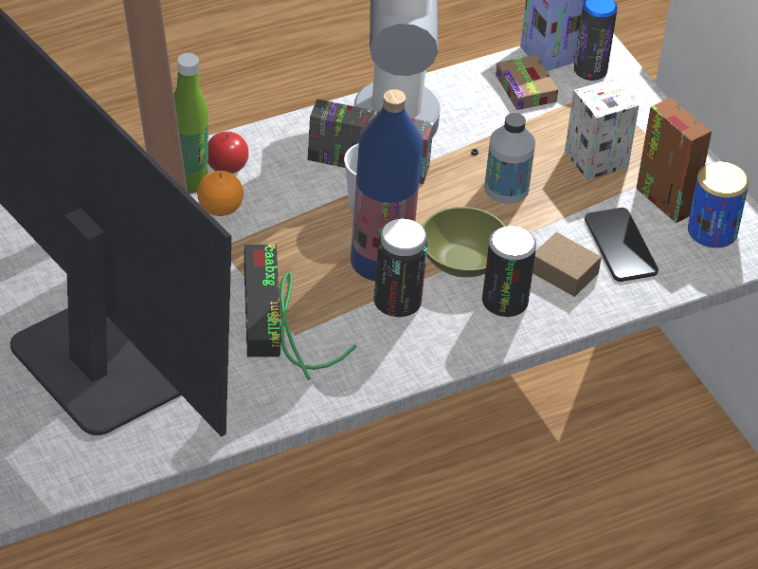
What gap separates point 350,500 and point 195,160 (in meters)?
0.75

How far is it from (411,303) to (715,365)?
949 millimetres

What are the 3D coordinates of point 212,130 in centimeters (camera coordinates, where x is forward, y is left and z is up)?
(495.0, 30.9, 28.6)

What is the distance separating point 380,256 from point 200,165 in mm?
349

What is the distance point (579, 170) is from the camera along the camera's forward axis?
398.1cm

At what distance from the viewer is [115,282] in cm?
347.5

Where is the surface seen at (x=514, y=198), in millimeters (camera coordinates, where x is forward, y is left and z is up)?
(3917, -200, 126)

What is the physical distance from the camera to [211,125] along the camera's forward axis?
195.24 inches

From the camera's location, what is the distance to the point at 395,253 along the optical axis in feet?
11.99

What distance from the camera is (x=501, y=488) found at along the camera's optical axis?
4.38m

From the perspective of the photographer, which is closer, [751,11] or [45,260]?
[45,260]

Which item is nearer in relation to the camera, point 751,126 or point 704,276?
point 704,276

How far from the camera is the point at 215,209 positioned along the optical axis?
383.4 cm

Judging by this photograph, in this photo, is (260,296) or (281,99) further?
(281,99)

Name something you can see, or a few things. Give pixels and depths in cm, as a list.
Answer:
- box [527,82]: 407.8 cm
- phone [621,244]: 386.5 cm

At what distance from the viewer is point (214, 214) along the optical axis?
151.52 inches

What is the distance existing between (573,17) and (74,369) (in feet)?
3.27

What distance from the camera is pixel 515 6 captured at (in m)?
5.26
